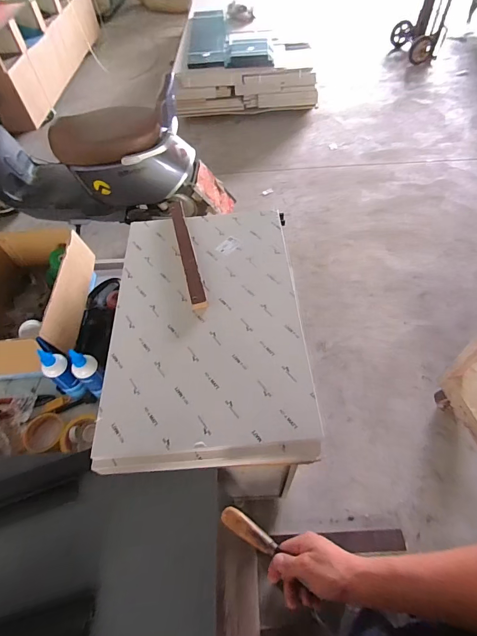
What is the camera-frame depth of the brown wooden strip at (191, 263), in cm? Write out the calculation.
Edges: (174, 202), (201, 311)
True size parallel to the image plane ≈ 25.2 cm
Apparent size = √((201 − 174)² + (311 − 202)²) = 112 px
Focal length ≈ 350 px
Depth = focal length × true size / apparent size = 350 × 25.2 / 112 = 78.8 cm
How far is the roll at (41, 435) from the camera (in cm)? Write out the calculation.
Edges: (22, 433), (62, 433)
True size parallel to the image plane ≈ 8.4 cm
Apparent size = 62 − 22 = 40 px
Depth = focal length × true size / apparent size = 350 × 8.4 / 40 = 73.5 cm
